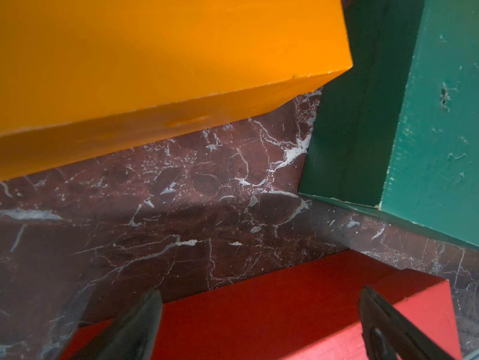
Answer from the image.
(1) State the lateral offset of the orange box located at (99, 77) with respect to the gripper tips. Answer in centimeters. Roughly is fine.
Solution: left by 7 cm
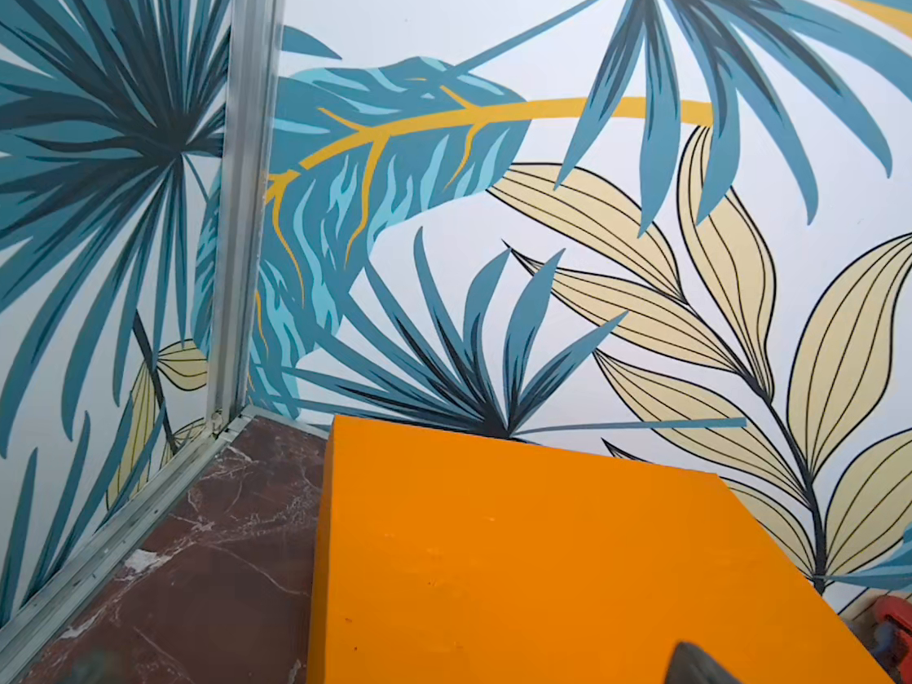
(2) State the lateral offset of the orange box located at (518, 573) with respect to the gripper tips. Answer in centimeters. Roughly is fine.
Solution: right by 8 cm
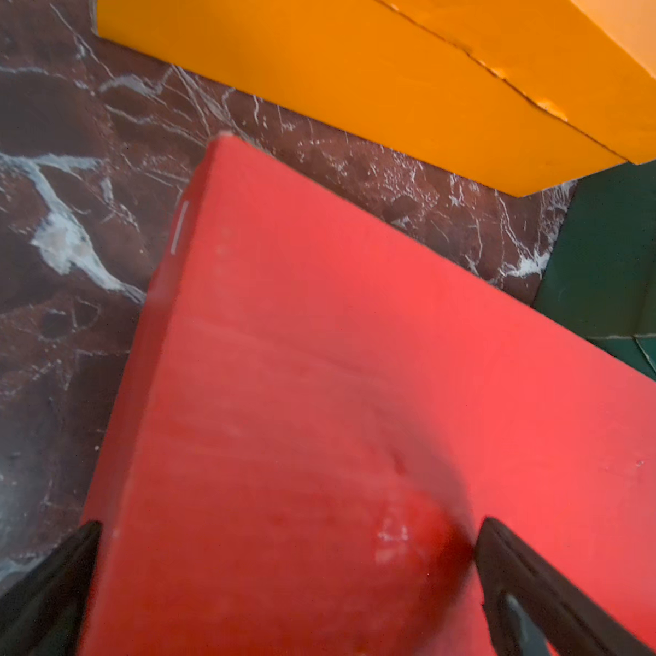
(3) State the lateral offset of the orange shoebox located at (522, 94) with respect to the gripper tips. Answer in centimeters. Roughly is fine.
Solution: right by 12 cm
